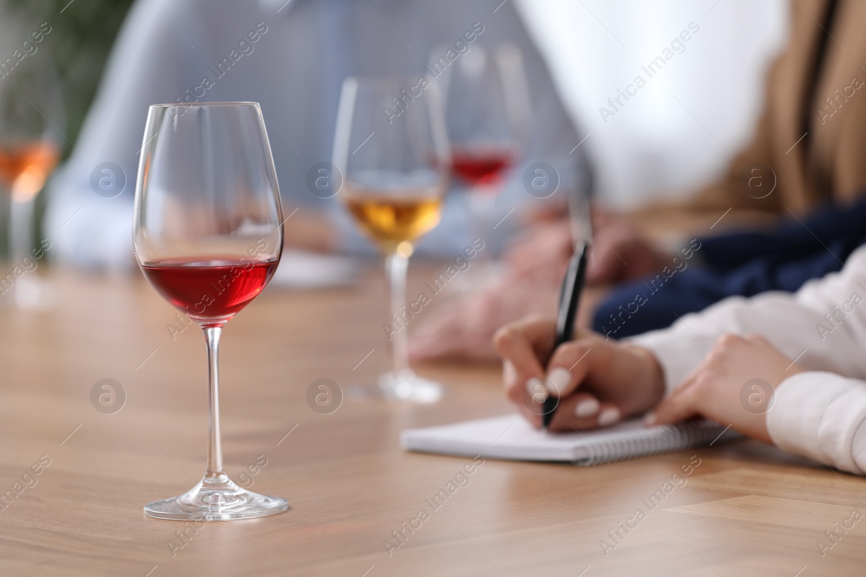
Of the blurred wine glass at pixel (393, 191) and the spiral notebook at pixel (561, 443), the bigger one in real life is the blurred wine glass.
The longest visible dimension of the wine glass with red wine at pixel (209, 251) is 7.8 inches.
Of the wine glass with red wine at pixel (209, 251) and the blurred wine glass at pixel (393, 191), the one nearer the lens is the wine glass with red wine.
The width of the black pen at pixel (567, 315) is 0.4 inches.
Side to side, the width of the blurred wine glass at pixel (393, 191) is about 2.9 inches.
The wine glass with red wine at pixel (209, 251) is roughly 2.7 inches across.
